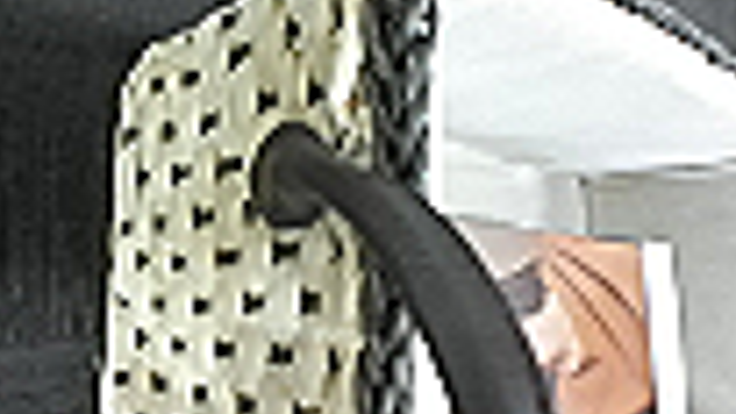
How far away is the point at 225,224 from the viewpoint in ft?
0.71

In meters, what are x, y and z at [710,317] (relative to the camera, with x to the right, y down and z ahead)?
(0.237, 0.077, 0.449)

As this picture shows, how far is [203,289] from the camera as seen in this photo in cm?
22.3

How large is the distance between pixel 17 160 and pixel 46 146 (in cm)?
2.1

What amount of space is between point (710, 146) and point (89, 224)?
1.387 ft

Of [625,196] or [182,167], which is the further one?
[625,196]

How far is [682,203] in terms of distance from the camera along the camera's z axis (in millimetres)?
465

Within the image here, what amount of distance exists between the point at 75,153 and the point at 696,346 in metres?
0.46

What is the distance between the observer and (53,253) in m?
0.43

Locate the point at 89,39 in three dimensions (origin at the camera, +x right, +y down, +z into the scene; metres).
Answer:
(-0.199, -0.120, 0.453)

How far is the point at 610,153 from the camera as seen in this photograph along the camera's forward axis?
0.45 metres

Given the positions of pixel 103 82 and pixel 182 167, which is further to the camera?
pixel 103 82

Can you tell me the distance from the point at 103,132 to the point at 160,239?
24.3cm

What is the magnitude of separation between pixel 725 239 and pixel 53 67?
1.559 ft

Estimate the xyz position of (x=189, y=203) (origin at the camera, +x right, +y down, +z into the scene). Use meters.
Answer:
(-0.067, -0.001, 0.237)

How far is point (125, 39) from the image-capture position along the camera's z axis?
472 mm

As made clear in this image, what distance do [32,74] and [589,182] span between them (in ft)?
1.36

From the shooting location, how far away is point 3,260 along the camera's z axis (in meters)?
0.41

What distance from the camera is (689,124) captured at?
1.259 feet

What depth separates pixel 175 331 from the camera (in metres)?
0.23
